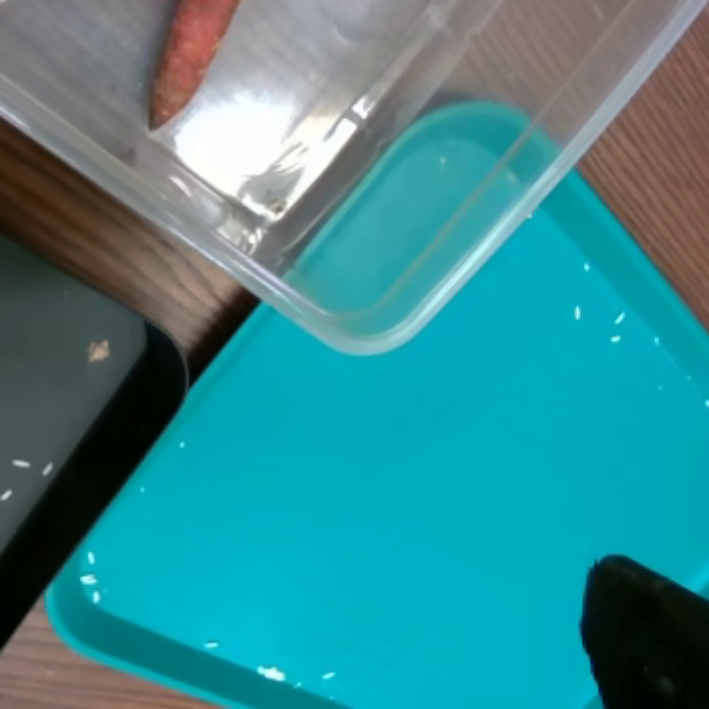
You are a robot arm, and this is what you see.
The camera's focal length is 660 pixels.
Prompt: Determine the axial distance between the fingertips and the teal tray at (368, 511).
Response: 0.191 meters

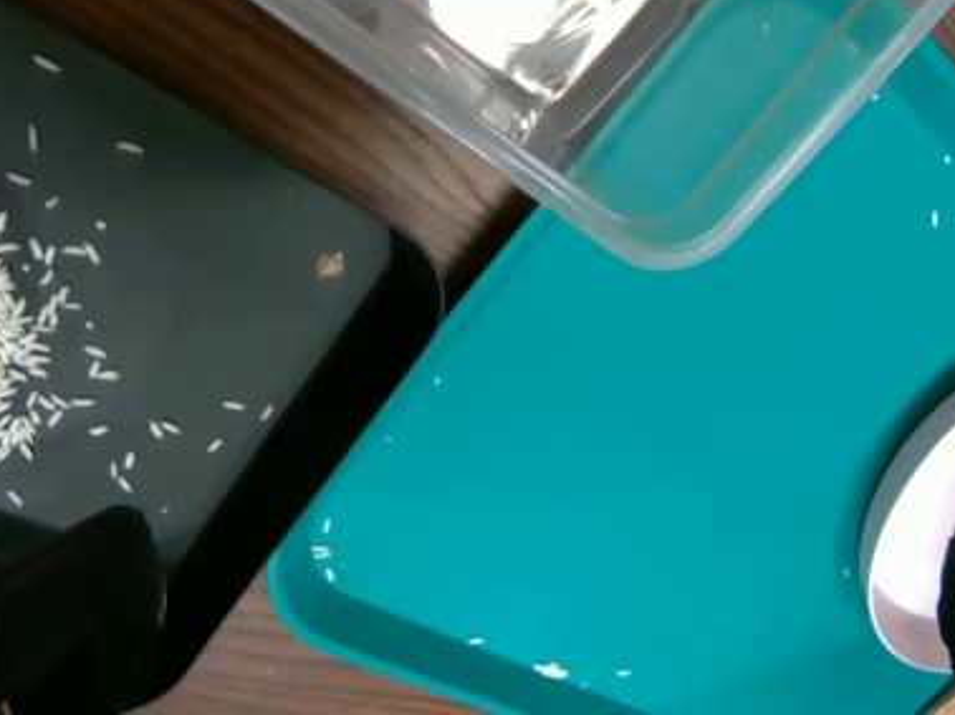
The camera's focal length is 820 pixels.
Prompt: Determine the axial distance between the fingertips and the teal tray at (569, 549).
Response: 0.177 meters

